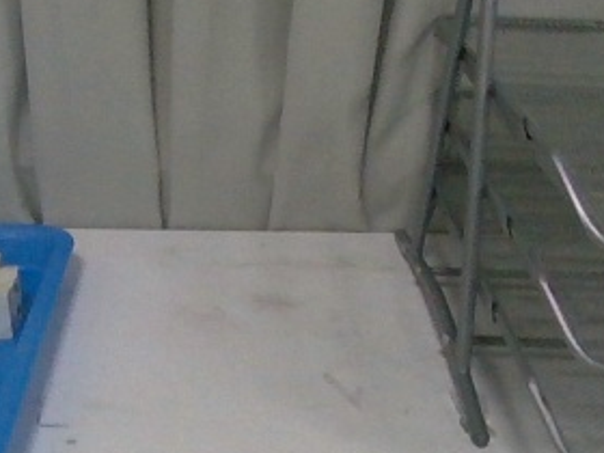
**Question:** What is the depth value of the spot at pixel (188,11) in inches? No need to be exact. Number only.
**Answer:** 25

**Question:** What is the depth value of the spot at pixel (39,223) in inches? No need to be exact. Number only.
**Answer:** 28

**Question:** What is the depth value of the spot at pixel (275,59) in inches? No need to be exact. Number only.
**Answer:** 26

